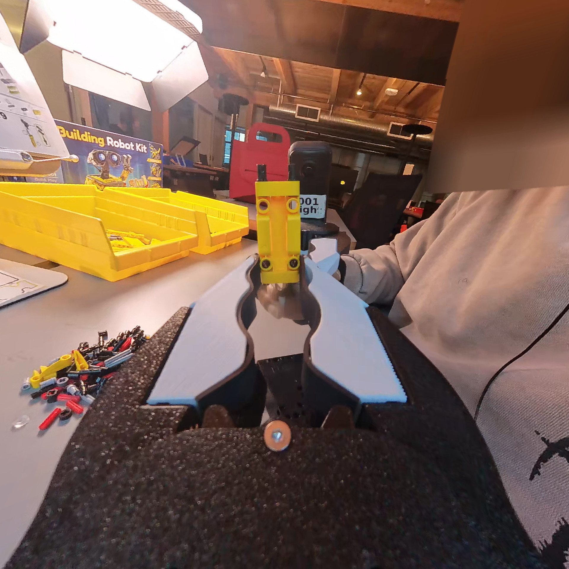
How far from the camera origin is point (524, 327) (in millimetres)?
175

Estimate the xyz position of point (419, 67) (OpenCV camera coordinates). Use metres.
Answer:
(1.809, -2.911, 3.206)

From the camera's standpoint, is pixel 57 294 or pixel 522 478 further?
pixel 57 294

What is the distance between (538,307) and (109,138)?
801 mm

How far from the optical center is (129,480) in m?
0.04

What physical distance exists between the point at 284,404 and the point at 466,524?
0.589 feet

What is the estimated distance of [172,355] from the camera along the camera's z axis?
7.5 centimetres

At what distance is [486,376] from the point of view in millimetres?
183

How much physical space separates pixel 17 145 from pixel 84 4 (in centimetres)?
35.0

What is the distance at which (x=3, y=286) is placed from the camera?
304 mm

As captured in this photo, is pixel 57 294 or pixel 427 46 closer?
pixel 57 294

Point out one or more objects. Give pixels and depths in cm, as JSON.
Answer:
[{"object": "desk", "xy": [92, 308], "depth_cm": 31.4}]

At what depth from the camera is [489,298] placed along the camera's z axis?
0.20m

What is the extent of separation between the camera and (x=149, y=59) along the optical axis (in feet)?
1.84

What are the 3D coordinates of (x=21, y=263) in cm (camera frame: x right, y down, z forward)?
(-41.3, -3.2, 37.5)

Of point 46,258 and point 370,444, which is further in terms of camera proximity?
point 46,258

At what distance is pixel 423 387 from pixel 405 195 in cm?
124.2

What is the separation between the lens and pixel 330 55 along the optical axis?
3297 millimetres
